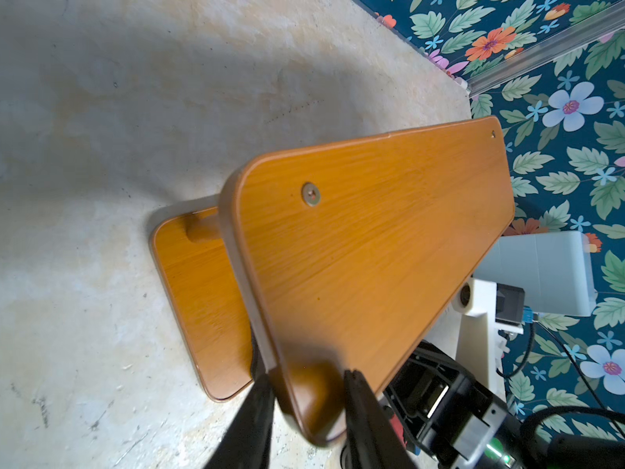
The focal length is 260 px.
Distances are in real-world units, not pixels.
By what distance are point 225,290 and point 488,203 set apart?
0.747 feet

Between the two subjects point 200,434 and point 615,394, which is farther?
point 615,394

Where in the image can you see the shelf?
[377, 243]

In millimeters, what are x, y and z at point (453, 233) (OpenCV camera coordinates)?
(92, 0, 170)

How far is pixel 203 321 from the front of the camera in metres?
0.198

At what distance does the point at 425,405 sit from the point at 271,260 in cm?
19.0

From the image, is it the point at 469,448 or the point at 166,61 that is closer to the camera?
the point at 469,448

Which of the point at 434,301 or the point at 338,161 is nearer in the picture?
the point at 338,161

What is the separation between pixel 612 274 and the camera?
0.533 m

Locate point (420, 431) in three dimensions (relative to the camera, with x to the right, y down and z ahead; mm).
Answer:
(80, 136, 192)

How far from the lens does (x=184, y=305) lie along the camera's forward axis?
190mm

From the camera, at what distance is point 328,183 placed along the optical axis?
0.099m

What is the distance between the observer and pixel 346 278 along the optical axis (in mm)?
101

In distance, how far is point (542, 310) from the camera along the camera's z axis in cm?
46.0

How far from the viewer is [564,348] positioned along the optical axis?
22.45 inches

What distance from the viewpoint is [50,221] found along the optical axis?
156 millimetres

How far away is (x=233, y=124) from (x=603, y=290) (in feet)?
2.542

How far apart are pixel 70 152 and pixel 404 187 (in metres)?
0.203
